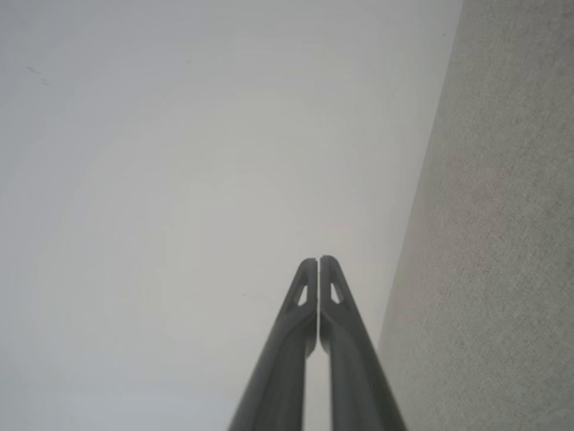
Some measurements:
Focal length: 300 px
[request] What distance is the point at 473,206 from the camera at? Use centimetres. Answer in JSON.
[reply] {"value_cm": 25}
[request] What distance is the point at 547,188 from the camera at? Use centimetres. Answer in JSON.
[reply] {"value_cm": 16}
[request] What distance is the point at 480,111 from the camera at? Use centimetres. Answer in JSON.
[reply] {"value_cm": 25}
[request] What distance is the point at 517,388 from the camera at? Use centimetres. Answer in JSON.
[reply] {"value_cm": 18}
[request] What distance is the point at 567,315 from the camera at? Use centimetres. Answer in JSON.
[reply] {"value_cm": 15}
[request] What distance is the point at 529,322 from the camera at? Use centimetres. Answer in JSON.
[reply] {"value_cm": 18}
